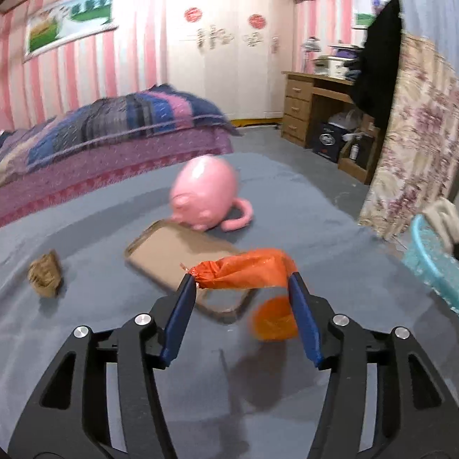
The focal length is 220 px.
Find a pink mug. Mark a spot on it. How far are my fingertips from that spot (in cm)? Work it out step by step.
Where the fingertips would meet: at (240, 281), depth ~ 13.1 cm
Pink mug: at (205, 192), depth ~ 23.3 cm
Ahead = object depth - fingertip depth = 23.3 - 13.1 = 10.2 cm
Right of the fingertips ~ -3.8 cm
Down from the fingertips ~ -6.9 cm
Straight-line distance = sqrt(ahead**2 + right**2 + down**2) = sqrt(10.2**2 + (-3.8)**2 + (-6.9)**2) = 12.9 cm
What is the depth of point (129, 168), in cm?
87.5
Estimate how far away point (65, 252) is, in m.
0.21
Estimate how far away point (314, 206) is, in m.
0.30
